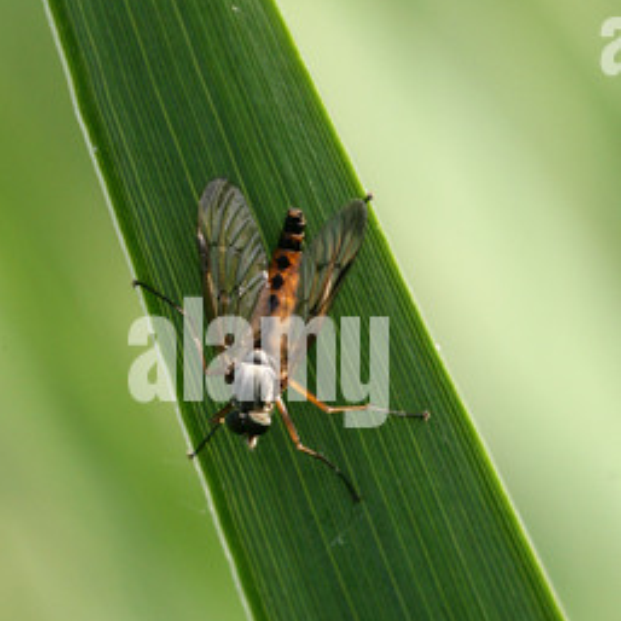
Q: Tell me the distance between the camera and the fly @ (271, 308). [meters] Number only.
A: 0.06
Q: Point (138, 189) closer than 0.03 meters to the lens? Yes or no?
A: no
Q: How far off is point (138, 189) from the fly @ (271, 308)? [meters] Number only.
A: 0.01
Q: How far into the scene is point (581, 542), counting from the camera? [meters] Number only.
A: 0.06
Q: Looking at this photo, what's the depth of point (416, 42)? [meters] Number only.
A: 0.06
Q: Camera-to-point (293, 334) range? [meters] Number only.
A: 0.06
